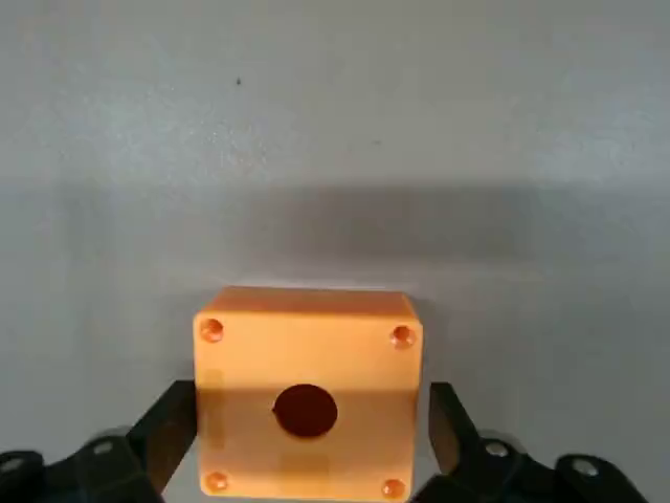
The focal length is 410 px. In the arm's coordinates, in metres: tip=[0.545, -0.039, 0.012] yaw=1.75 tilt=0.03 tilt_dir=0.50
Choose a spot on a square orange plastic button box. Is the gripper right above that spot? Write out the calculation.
Square orange plastic button box: at (308, 374)
Spot straight below the gripper: (315, 389)
Gap right in the picture ~ -0.001 m
Gap up in the picture ~ 0.014 m
Picture right, in the arm's axes = (cos(yaw), sin(yaw)) = (cos(1.75), sin(1.75)) = (-0.178, 0.984)
Picture up, in the arm's axes = (-sin(yaw), cos(yaw)) = (-0.984, -0.178)
Move = gap right * picture right + gap up * picture up = -0.001 * (-0.178, 0.984) + 0.014 * (-0.984, -0.178) = (-0.014, -0.003) m
Target = tip + move = (0.545, -0.039) + (-0.014, -0.003) = (0.531, -0.042) m
Distance to move = sqrt((-0.014)**2 + (-0.003)**2) = 0.014 m
Lined up (within 0.02 m)? 0.014 < 0.02, so yes
